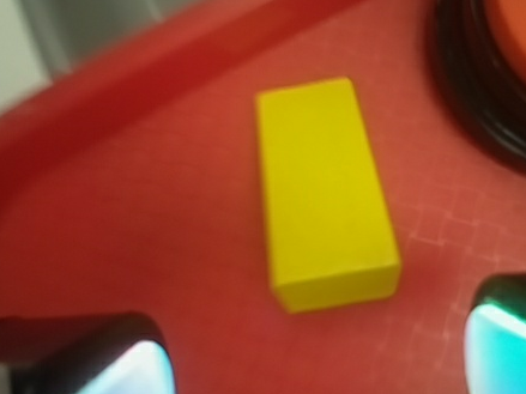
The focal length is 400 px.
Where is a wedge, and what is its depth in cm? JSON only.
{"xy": [324, 195], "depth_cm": 9.7}
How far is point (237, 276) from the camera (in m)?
0.115
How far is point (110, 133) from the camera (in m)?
0.123
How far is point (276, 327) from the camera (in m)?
0.112
